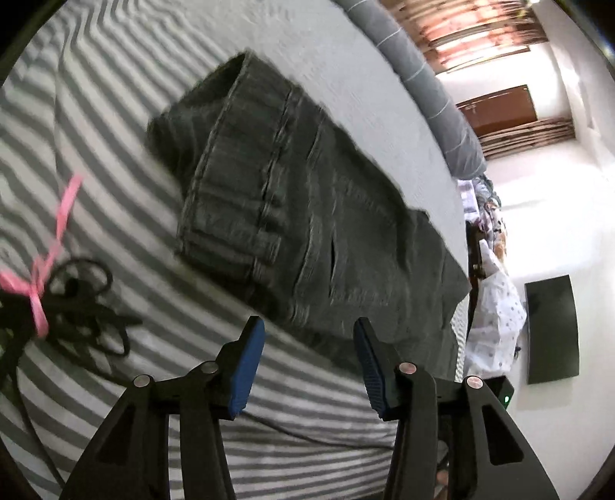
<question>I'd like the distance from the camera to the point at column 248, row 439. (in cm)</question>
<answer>14.7 cm</answer>
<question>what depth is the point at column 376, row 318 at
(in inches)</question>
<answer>9.7 in</answer>
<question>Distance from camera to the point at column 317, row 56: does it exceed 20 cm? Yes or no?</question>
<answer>yes</answer>
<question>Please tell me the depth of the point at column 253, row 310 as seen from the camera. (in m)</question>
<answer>0.165 m</answer>
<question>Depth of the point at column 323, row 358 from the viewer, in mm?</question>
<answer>208 mm</answer>
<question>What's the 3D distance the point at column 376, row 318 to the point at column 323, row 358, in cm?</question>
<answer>7.6 cm</answer>
